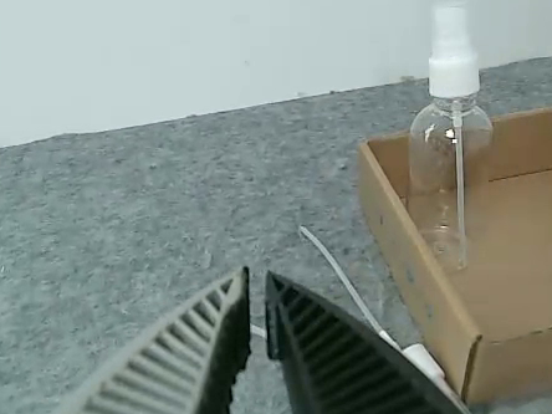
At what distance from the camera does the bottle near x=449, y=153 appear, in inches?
11.3 inches
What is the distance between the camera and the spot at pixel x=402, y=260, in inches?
11.4 inches
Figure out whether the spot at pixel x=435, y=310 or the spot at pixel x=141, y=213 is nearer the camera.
The spot at pixel x=435, y=310
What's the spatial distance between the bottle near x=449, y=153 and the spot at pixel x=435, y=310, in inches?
3.3 inches
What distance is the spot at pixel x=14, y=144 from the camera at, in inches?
19.5 inches
